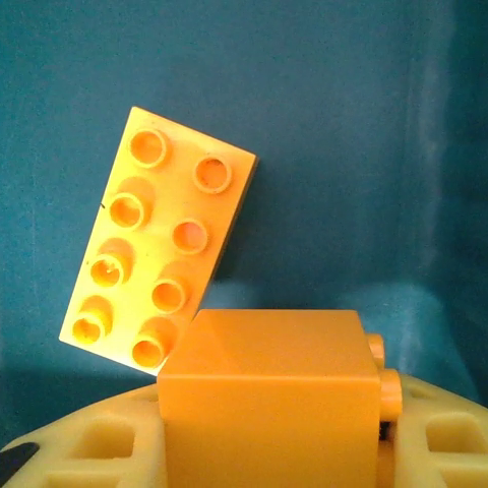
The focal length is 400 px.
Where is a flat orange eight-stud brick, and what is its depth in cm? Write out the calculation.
Pixel: (159, 249)
Endpoints: (110, 358), (195, 131)
Apparent span = √((195 - 110)² + (358 - 131)²) = 242 px
Real span ≈ 6.3 cm
Depth = focal length · real span / apparent span = 400 · 6.3 / 242 = 10.4 cm
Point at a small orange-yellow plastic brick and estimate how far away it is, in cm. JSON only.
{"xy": [270, 398], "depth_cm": 6.6}
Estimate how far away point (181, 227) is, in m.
0.099
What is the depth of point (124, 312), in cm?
10.3
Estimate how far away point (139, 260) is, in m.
0.100
